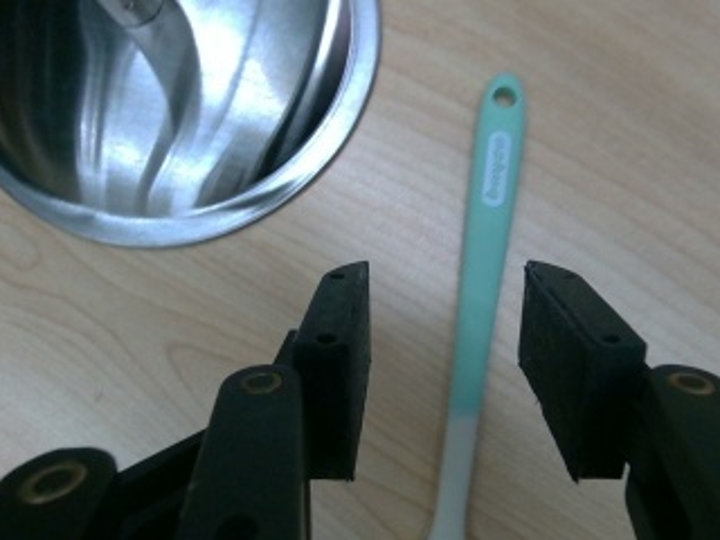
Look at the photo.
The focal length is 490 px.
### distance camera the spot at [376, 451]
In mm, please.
154 millimeters

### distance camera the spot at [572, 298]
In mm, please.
83 millimeters

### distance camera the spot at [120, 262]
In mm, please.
169 millimeters

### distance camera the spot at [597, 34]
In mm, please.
158 millimeters

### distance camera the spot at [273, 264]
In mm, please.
163 millimeters

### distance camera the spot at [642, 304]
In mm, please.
148 millimeters

